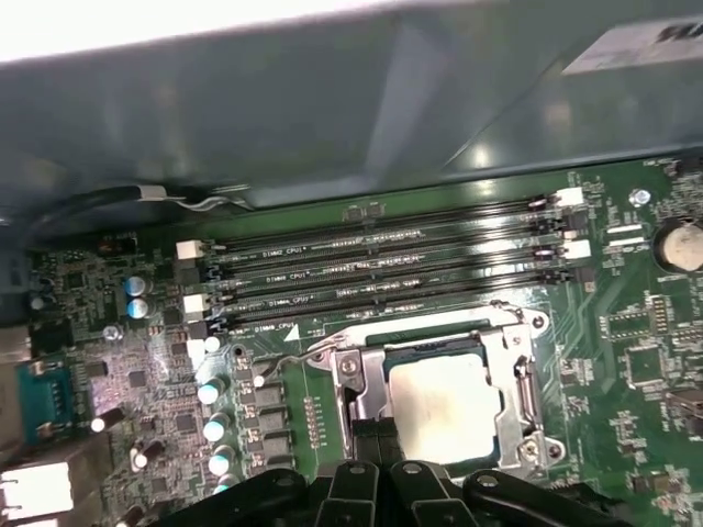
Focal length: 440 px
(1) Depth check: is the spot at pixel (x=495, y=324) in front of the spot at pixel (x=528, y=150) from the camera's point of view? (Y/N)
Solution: N
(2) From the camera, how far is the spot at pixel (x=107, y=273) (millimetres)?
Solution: 179
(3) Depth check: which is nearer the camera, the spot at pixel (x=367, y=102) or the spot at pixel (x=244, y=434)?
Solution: spot at pixel (x=367, y=102)
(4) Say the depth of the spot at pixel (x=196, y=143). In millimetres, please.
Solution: 101
